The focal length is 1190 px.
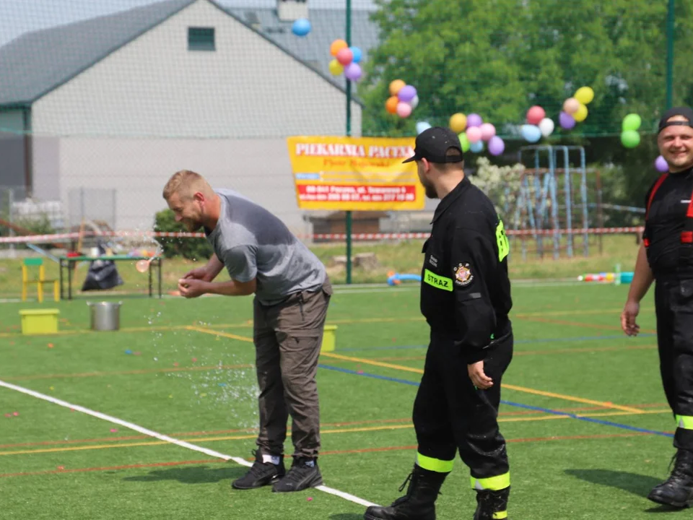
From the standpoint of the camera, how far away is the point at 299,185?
21.6 meters

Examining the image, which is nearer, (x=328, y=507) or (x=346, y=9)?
(x=328, y=507)

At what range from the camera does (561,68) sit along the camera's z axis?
35.6 meters

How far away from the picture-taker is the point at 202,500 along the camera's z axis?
624 centimetres

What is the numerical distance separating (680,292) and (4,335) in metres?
9.84

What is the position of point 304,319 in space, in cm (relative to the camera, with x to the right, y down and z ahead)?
(-23, 33, 656)

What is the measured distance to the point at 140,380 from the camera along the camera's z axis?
34.8ft

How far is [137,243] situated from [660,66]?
16.6 m

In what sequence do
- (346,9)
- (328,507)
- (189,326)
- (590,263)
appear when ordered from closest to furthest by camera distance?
1. (328,507)
2. (189,326)
3. (346,9)
4. (590,263)

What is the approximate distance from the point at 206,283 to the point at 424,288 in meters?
1.59

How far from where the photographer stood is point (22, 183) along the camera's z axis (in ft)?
130

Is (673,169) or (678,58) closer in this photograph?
(673,169)

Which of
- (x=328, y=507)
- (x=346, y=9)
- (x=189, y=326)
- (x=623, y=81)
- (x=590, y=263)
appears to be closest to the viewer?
(x=328, y=507)

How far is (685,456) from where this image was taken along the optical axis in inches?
242

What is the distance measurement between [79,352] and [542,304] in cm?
803

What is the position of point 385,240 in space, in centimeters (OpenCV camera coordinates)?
(106, -54, 3248)

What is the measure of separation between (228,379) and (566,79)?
2620 centimetres

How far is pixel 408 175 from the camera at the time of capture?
2209cm

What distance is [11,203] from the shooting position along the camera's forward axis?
106 feet

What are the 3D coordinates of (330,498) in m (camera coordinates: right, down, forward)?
(-0.09, 1.27, 6.30)

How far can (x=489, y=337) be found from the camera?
4949 millimetres

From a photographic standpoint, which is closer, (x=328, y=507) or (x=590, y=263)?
(x=328, y=507)

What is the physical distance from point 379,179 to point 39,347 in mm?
10284
